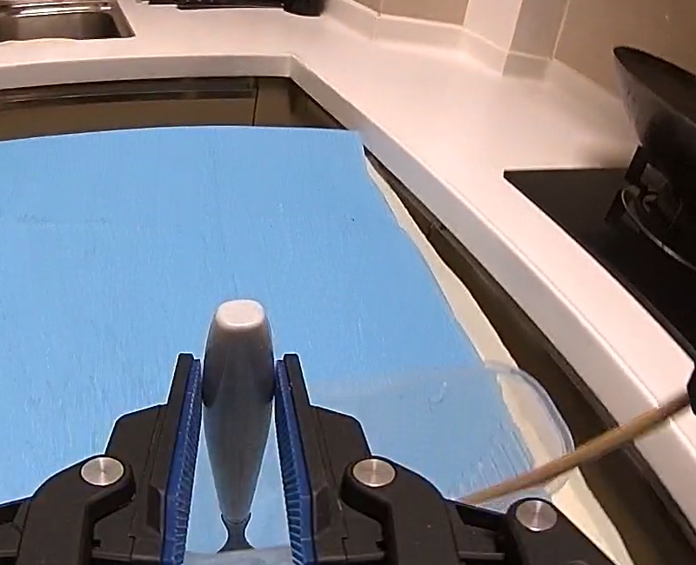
**Question:** From the camera, how far is the wooden-handled utensil at pixel (588, 453)?
**Answer:** About 16.5 cm.

**Question:** From the camera, how far is the blue mat at pixel (83, 279)?
**Answer:** About 38.7 cm.

**Question:** From the camera, how far is pixel (181, 130)?
**Answer:** About 57.8 cm.

**Question:** From the camera, how far is pixel (392, 484)?
**Answer:** About 7.9 cm.

**Question:** From the camera, how far is pixel (667, 425)?
**Answer:** About 34.2 cm.

**Question:** From the camera, how far is pixel (557, 42)?
**Answer:** About 98.8 cm.

**Question:** closer one? pixel (172, 347) / pixel (23, 117)
**Answer:** Pixel (172, 347).

**Question:** How far is pixel (398, 159) from where the picture was taken?
**Answer:** About 59.8 cm.

